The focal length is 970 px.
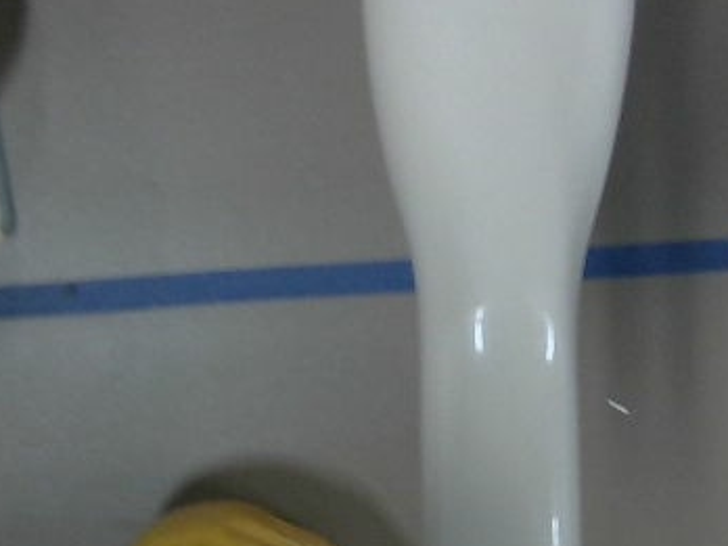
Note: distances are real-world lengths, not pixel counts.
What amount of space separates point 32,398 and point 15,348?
0.61 inches

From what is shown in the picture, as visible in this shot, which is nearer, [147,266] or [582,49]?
[582,49]

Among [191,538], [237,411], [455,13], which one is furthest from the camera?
[237,411]

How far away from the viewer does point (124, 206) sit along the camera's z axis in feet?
0.91

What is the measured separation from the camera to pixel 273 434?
29.0 cm

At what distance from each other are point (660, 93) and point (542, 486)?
0.16 metres

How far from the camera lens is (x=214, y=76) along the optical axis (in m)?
0.27

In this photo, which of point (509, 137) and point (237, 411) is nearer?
point (509, 137)

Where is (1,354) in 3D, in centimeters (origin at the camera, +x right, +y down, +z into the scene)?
(-10.4, 2.4, 28.5)

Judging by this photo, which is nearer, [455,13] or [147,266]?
[455,13]

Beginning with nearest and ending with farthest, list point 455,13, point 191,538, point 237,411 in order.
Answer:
point 455,13 → point 191,538 → point 237,411

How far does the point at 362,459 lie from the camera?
292 mm

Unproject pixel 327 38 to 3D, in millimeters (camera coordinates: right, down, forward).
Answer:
(-10, -63, 267)

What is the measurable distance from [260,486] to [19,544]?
0.07 metres

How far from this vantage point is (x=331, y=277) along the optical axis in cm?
28.1

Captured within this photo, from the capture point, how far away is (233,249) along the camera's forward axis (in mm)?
279

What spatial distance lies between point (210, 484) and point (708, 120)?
0.591ft

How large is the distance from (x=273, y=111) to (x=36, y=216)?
0.237 ft

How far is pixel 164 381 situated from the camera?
287 mm

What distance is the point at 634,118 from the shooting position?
271 mm

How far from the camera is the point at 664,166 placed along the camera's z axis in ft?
0.90

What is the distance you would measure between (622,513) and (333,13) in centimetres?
17.2

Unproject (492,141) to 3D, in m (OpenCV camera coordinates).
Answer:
(0.018, -0.019, 0.138)
